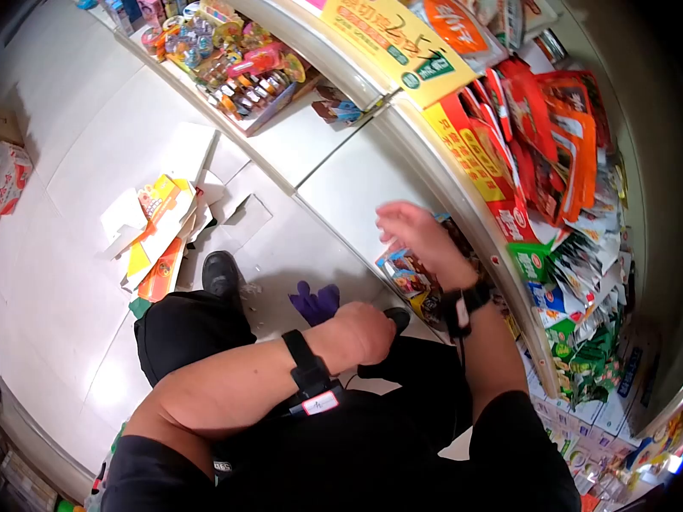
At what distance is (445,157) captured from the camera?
26.3 centimetres

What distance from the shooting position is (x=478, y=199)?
0.923 ft

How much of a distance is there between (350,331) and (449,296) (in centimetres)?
14.5

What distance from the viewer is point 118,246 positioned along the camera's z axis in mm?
512

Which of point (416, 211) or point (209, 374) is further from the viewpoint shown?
point (416, 211)

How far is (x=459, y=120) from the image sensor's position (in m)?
0.213

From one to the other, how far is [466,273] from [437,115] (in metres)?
0.224

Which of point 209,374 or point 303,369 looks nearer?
point 209,374

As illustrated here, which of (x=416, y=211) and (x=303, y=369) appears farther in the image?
(x=416, y=211)

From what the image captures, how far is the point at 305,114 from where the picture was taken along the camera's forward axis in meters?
0.584

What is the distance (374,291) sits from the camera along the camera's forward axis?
2.875 feet

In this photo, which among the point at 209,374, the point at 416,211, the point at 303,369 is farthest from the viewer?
the point at 416,211

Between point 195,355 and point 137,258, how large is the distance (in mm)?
555

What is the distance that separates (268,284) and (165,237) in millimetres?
341

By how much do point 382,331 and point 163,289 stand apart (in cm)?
62.5

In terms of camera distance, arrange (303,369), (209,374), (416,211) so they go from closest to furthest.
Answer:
(209,374)
(303,369)
(416,211)

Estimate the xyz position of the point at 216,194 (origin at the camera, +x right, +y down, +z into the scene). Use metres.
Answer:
(-0.360, -0.182, 0.687)

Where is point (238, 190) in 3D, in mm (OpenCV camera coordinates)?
(-302, -195, 714)

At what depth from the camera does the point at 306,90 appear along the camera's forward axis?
1.789 ft

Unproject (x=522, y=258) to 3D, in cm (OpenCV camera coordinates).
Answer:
(24.4, 0.1, 29.2)

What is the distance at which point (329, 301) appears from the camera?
405 mm

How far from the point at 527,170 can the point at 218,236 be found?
741 mm

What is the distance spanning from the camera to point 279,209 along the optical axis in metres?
0.767
